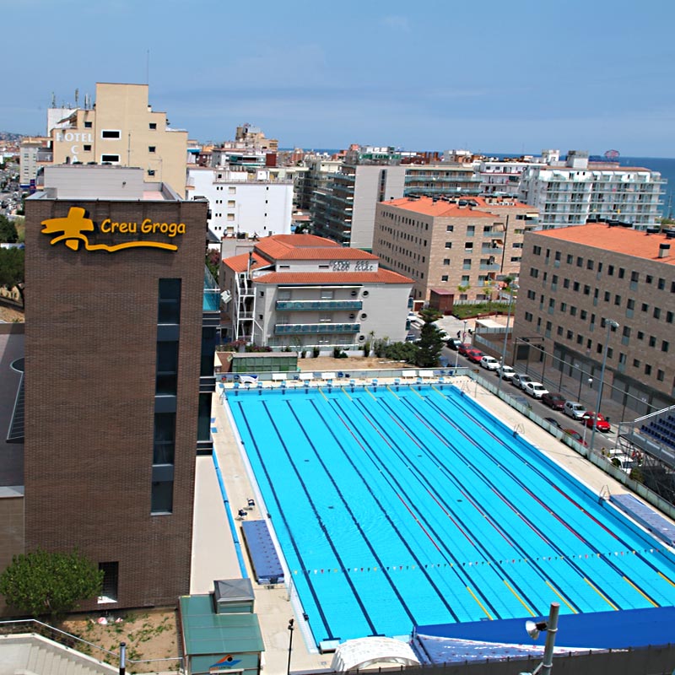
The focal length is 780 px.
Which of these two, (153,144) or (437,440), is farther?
(153,144)

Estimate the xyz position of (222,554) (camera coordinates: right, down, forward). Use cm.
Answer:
(-343, 646, 2331)

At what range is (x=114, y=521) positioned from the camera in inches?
813

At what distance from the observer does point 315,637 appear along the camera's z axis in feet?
74.4

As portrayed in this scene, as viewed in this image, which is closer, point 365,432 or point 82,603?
point 82,603

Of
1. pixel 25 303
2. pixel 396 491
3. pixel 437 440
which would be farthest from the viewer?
pixel 437 440

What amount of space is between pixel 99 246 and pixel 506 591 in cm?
1685

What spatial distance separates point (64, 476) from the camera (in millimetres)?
20047

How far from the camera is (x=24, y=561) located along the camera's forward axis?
771 inches

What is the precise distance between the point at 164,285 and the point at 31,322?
3.28 metres

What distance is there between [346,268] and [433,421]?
16489 mm

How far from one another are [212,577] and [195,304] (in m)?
8.05

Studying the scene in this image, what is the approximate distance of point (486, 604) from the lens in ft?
81.6

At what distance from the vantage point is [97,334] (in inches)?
763

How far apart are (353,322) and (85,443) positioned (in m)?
35.1

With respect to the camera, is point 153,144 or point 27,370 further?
point 153,144

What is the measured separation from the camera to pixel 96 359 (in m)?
19.5

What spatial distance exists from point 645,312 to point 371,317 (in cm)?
1798

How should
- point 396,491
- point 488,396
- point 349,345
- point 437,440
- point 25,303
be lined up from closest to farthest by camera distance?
point 25,303, point 396,491, point 437,440, point 488,396, point 349,345

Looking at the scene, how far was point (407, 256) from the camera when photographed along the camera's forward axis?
79250 mm

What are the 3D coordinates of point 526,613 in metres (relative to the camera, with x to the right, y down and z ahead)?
(5.86, 8.58, 24.33)

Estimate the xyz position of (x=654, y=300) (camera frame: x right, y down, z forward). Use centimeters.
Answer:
(1796, -208, 4441)

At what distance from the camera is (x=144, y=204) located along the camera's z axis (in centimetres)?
1895
